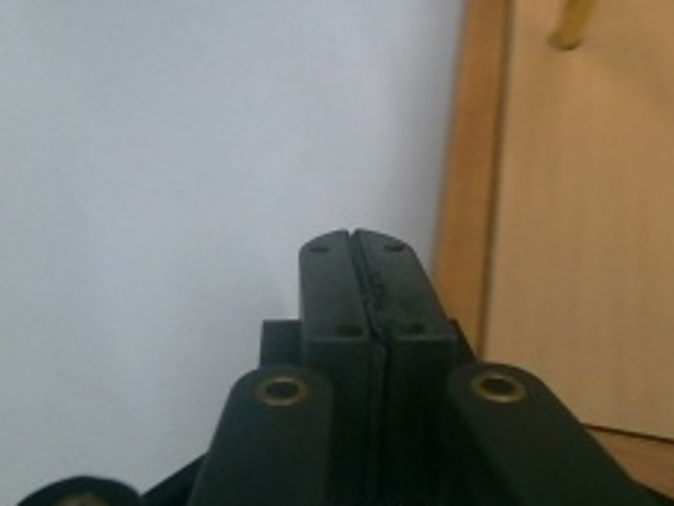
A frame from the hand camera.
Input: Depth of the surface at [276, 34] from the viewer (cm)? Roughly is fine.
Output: 17cm
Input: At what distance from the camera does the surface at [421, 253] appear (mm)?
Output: 144mm
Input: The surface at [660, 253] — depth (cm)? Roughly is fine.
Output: 11cm
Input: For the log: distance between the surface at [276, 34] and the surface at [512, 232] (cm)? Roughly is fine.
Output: 9cm
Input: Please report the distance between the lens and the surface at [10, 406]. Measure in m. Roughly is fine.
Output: 0.13m
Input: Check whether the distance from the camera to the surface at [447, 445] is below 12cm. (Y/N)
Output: Y
